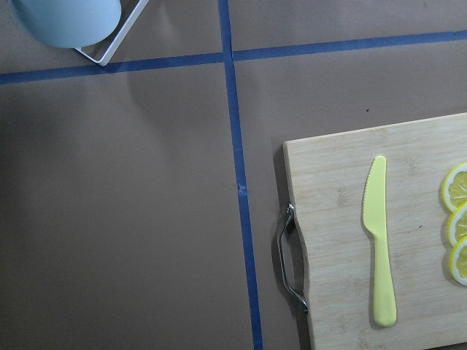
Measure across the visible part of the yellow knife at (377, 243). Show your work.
Real span ≈ 16.9 cm
Endpoints: (372, 163), (383, 326)
Span in pixels = √((383 - 372)² + (326 - 163)²) = 163 px
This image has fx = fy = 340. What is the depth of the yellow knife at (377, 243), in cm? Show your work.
Depth = focal length · real span / span in pixels = 340 · 16.9 / 163 = 35.3 cm
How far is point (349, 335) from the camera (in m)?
0.351
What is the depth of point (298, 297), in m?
0.354
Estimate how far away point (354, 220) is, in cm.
34.2
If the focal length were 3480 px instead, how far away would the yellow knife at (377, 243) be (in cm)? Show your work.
Depth = focal length · real span / span in pixels = 3480 · 16.9 / 163 = 360.8 cm
